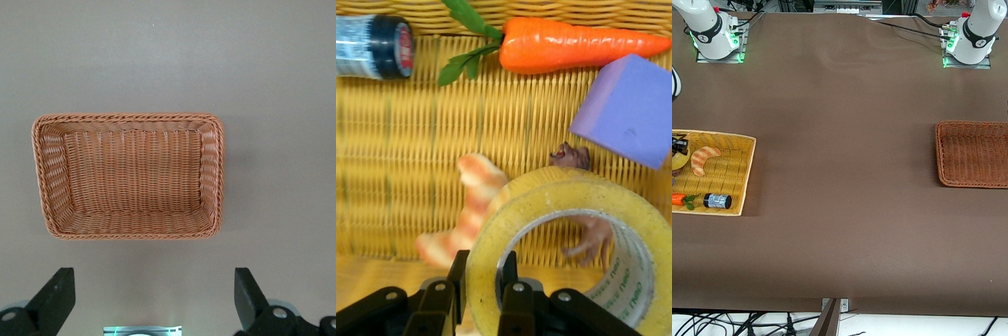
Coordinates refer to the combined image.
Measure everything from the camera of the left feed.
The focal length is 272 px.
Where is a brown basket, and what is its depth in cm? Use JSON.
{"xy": [128, 175], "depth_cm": 56.1}
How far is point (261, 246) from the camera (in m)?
0.610
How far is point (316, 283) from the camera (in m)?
0.637
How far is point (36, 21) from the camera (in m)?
0.487
